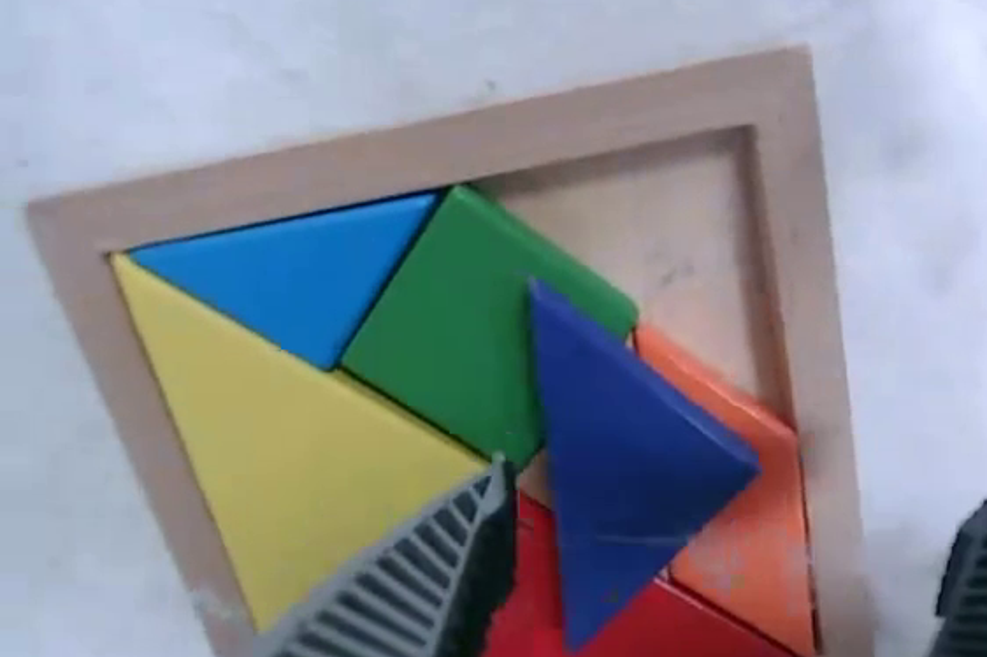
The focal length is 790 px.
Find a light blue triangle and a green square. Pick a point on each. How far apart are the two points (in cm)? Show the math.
Light blue triangle: pixel (290, 273), depth ≈ 12.5 cm
Green square: pixel (446, 332), depth ≈ 12.8 cm
Offset across the image ≈ 2.6 cm
Depth offset = 12.8 - 12.5 = 0.3 cm
Straight-line distance = √(offset across the image² + depth offset²) = √(2.6² + 0.3²) = 2.6 cm
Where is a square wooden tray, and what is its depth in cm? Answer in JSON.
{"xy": [443, 127], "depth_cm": 12.0}
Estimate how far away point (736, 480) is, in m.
0.132
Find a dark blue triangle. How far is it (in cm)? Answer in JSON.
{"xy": [615, 455], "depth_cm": 13.0}
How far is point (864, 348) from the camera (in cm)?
14.0
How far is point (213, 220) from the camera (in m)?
0.123
